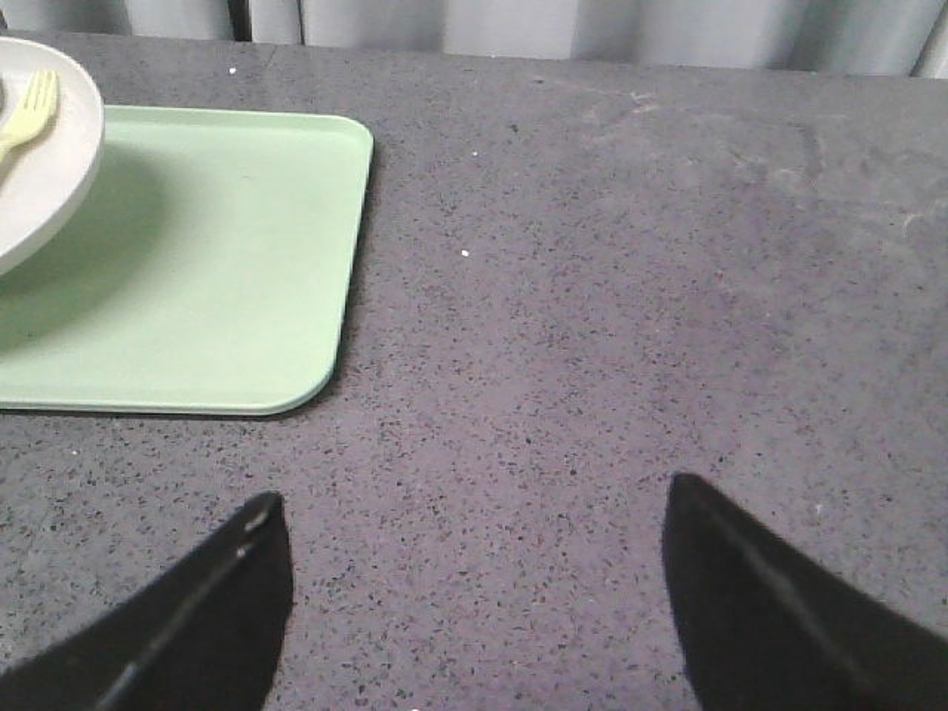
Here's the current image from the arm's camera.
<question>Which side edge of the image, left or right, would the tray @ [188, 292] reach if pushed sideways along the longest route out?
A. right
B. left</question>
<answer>A</answer>
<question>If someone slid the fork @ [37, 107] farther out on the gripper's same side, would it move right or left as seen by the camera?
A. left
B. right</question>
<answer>A</answer>
